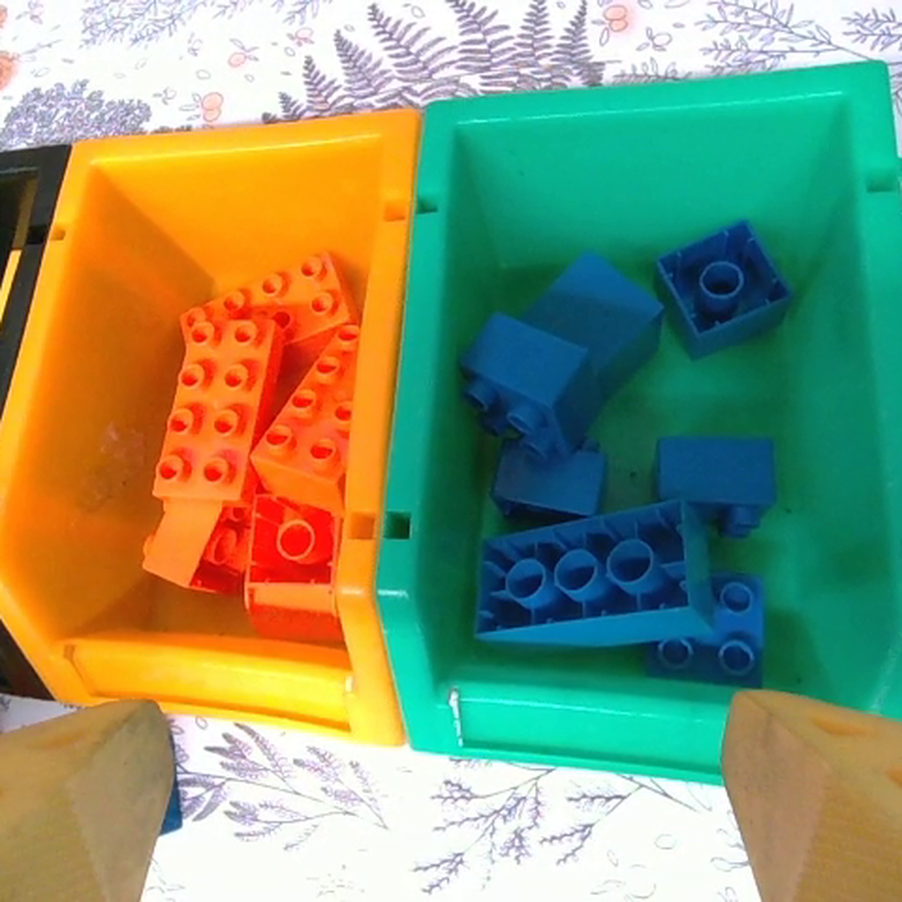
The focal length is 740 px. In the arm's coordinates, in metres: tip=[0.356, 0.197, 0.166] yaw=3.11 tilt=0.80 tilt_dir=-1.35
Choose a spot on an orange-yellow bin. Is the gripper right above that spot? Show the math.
Orange-yellow bin: pixel (171, 220)
Where the gripper would land: (546, 711)
Gap right in the image ≈ -0.121 m
Gap up in the image ≈ 0.167 m
Image right, in the arm's axes = (cos(yaw), sin(yaw)) = (cos(3.11), sin(3.11)) = (-1.000, 0.032)
Image up, in the arm's axes = (-sin(yaw), cos(yaw)) = (-0.032, -1.000)
Move = gap right · image right + gap up · image up = -0.121 · (-1.000, 0.032) + 0.167 · (-0.032, -1.000) = (0.116, -0.171) m
New position = tip + move = (0.356, 0.197) + (0.116, -0.171) = (0.472, 0.026) m
Distance to move = √(0.116² + (-0.171)²) = 0.207 m
Lined up (within 0.02 m)? 0.207 ≥ 0.02, so no
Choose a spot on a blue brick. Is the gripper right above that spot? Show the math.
Blue brick: pixel (722, 282)
Where the gripper would land: (546, 711)
Gap right in the image ≈ 0.062 m
Gap up in the image ≈ 0.129 m
Image right, in the arm's axes = (cos(yaw), sin(yaw)) = (cos(3.11), sin(3.11)) = (-1.000, 0.032)
Image up, in the arm's axes = (-sin(yaw), cos(yaw)) = (-0.032, -1.000)
Move = gap right · image right + gap up · image up = 0.062 · (-1.000, 0.032) + 0.129 · (-0.032, -1.000) = (-0.066, -0.127) m
New position = tip + move = (0.356, 0.197) + (-0.066, -0.127) = (0.290, 0.070) m
Distance to move = √((-0.066)² + (-0.127)²) = 0.143 m
Lined up (within 0.02 m)? 0.143 ≥ 0.02, so no
